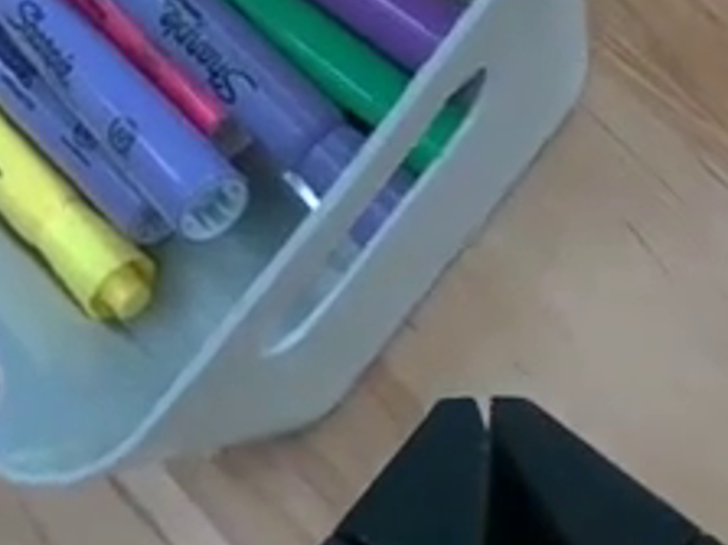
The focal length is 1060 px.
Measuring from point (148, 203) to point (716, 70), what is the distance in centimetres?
12.6

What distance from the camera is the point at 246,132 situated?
8.85 inches

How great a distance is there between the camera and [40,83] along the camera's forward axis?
252 millimetres

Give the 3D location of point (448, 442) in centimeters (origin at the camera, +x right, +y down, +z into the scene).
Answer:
(0.7, 1.5, 9.2)

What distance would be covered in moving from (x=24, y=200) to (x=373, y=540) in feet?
0.643

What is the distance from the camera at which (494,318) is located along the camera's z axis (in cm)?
22.6

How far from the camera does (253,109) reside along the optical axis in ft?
0.725

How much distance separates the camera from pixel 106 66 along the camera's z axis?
234mm

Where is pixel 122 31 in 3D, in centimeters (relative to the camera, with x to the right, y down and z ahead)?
(-5.6, -5.6, 24.6)

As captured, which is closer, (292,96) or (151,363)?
(292,96)

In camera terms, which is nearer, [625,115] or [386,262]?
[386,262]

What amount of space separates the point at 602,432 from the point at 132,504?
0.364ft

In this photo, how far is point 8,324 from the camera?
22.4cm

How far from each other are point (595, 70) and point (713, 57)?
24mm

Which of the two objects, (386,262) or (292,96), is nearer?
(386,262)

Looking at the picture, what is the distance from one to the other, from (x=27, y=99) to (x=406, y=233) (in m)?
0.112

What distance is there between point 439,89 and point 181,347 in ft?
0.373

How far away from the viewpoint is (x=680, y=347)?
8.33 inches

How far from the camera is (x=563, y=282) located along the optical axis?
222 mm

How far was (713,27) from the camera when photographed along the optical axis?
0.220 m

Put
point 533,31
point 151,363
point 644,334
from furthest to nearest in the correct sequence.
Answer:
1. point 151,363
2. point 644,334
3. point 533,31

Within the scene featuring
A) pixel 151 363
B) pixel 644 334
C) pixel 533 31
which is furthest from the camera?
pixel 151 363

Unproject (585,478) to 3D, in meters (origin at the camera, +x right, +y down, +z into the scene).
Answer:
(0.018, 0.016, 0.084)
